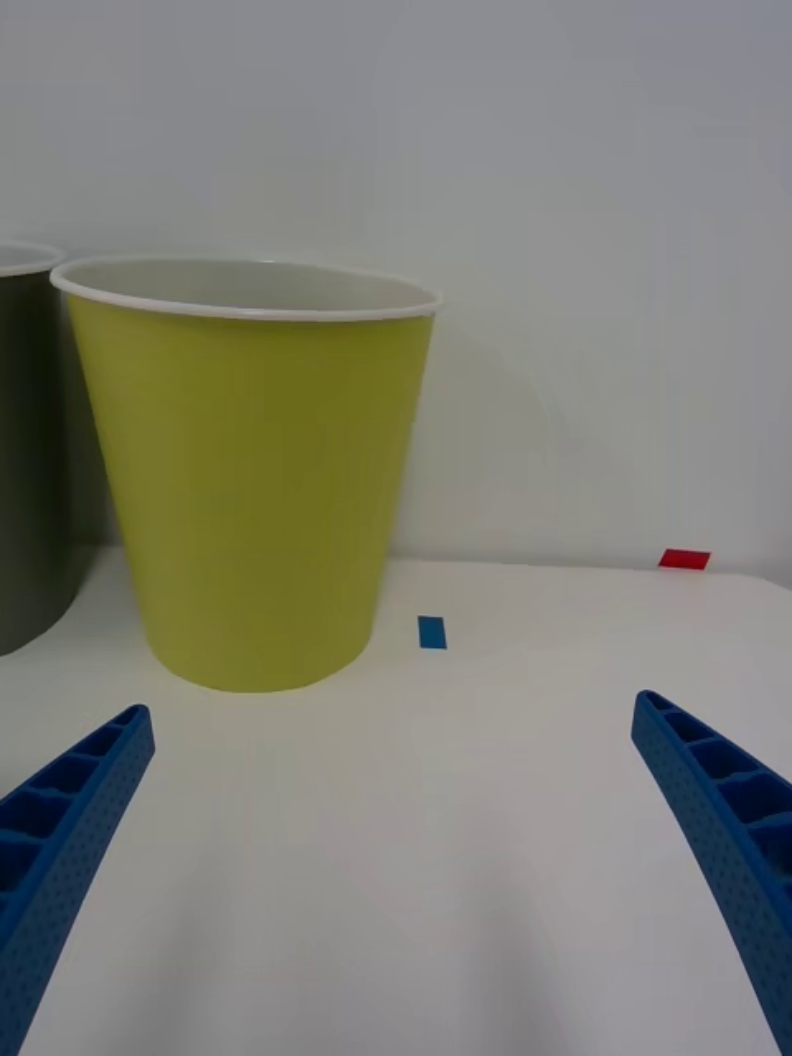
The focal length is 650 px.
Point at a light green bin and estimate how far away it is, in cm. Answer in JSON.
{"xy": [256, 477], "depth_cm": 31.2}
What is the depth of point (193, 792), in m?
0.326
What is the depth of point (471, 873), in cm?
30.1
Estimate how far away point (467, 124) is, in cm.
40.8
